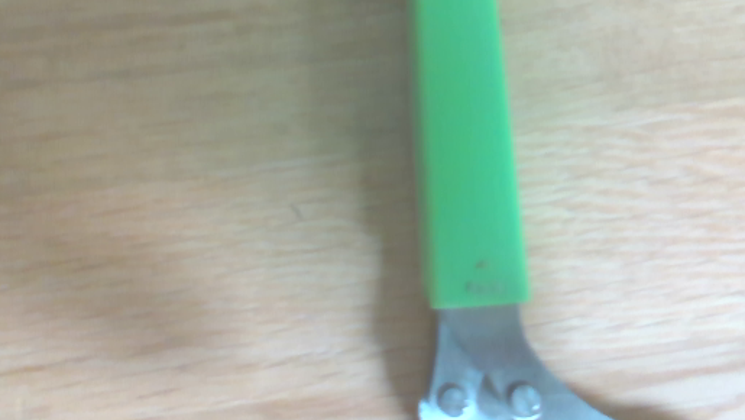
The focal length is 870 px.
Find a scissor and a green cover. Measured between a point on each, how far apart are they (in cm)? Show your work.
Scissor: at (498, 416), depth: about 17.4 cm
Green cover: at (469, 194), depth: about 16.5 cm
Gap across the image: about 4.5 cm
Depth gap = 17.4 - 16.5 = 0.9 cm
Straight-line distance = sqrt(gap across the image^2 + depth gap^2) = sqrt(4.5^2 + 0.9^2) = 4.6 cm
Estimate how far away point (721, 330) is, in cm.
18.5
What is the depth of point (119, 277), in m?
0.19
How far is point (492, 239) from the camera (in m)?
0.17
